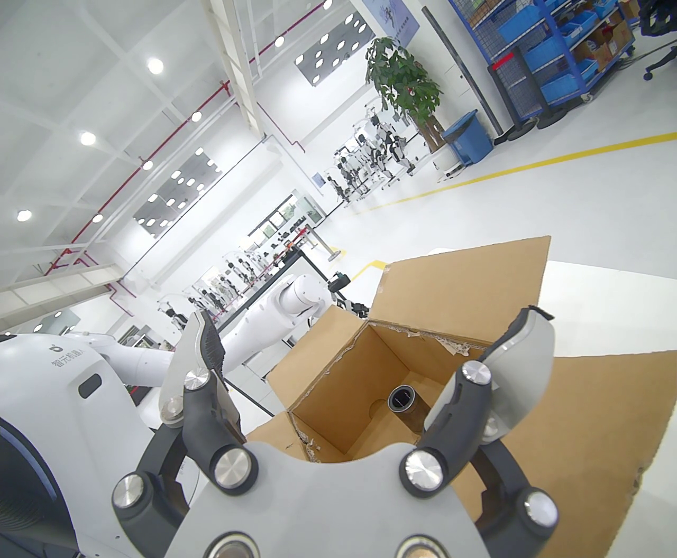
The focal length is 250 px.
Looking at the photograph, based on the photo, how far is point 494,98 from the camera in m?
2.784

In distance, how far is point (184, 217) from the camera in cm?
582.9

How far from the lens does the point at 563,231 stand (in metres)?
1.435

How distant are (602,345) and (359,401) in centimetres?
39.7

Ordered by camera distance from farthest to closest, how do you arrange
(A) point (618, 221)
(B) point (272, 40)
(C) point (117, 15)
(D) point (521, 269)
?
(B) point (272, 40) > (C) point (117, 15) > (A) point (618, 221) > (D) point (521, 269)

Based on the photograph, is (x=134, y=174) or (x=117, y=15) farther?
(x=134, y=174)

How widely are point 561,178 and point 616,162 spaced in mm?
339

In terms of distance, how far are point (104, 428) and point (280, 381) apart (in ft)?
0.981

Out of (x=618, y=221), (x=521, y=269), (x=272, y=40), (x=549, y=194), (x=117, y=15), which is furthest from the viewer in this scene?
(x=272, y=40)

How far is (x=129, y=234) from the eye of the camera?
5.933m

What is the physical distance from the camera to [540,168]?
212.5 centimetres

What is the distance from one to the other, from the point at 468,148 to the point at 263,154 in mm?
4306

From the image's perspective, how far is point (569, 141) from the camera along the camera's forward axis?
2.104m

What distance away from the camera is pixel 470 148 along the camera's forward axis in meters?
3.272

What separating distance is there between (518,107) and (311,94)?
14.545ft

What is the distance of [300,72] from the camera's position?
5.562 metres

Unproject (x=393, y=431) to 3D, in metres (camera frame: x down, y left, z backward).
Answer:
(0.286, -0.106, -0.472)

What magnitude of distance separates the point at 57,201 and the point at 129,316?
2.997 meters

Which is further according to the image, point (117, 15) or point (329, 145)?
point (329, 145)

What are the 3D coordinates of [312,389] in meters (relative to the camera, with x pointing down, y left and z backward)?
(0.205, 0.040, -0.462)

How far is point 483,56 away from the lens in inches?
100.17

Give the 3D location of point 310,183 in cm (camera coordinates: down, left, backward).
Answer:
(-212.9, 58.4, -602.8)

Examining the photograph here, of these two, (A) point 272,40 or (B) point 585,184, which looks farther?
(A) point 272,40
